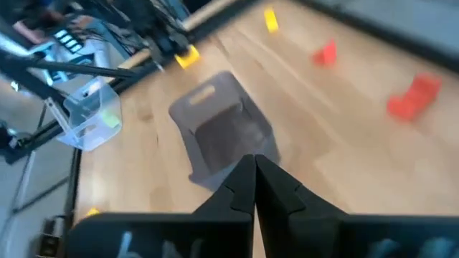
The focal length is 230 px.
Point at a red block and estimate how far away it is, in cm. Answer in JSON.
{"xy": [324, 57], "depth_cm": 44.5}
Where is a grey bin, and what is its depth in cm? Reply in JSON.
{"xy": [225, 128], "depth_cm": 46.1}
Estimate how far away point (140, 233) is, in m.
0.034
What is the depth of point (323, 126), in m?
0.372
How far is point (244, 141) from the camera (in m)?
0.423
